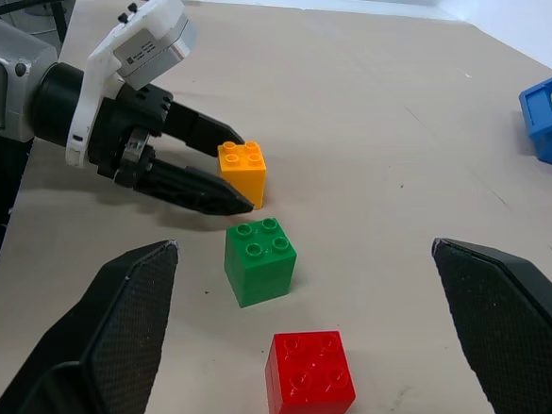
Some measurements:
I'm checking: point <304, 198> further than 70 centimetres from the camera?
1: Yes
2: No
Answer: 2
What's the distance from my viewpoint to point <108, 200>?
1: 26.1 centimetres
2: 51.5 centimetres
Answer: 1
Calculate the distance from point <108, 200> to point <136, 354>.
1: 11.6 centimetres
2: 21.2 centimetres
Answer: 2
